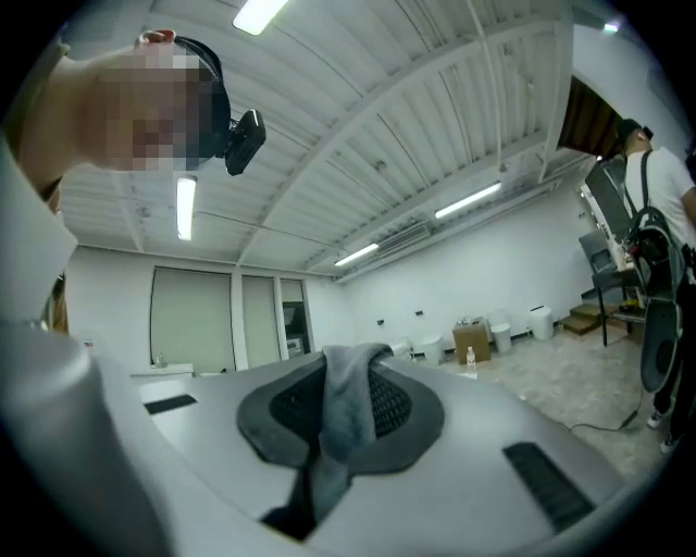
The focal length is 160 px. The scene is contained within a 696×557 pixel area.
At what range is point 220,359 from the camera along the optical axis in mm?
2482

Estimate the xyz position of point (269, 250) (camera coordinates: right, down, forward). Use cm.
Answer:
(-164.5, -46.7, 323.5)

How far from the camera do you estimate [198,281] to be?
2.650 metres

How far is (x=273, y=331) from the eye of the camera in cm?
348.8

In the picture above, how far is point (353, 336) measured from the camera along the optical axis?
16.184 ft

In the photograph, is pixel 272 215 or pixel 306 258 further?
pixel 306 258

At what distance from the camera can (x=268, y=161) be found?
1453 mm

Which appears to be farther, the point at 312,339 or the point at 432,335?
the point at 312,339

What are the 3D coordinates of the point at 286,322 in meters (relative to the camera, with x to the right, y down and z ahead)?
(-1.518, 1.233, 3.851)

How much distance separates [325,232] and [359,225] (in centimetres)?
65.0

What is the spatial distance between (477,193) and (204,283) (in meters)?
5.138

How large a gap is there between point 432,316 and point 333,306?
2.733 meters

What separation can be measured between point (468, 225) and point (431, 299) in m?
1.821

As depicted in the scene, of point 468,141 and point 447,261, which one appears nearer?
point 468,141

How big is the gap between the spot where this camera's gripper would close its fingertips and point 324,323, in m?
4.543

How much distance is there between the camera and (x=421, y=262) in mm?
3787

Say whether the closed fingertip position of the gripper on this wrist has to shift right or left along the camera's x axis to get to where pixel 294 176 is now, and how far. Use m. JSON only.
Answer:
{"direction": "left", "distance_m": 0.581}

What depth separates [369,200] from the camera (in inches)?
94.58

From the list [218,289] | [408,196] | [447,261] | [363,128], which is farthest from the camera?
[447,261]

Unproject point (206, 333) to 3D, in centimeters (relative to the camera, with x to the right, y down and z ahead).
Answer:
(-272.1, 116.4, 247.4)

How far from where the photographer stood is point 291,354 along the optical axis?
3.632 metres

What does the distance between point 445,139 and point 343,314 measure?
4703 millimetres

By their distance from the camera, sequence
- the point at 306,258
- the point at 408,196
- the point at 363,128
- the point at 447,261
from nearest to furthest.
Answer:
1. the point at 363,128
2. the point at 408,196
3. the point at 447,261
4. the point at 306,258

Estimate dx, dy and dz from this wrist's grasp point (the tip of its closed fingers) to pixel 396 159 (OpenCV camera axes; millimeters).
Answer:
(601, -1440, 1620)

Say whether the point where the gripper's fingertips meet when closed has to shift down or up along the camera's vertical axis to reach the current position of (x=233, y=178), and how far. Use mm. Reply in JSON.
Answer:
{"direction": "up", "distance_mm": 1135}

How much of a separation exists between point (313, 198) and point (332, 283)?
10.695 ft

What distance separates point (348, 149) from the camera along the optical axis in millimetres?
1532
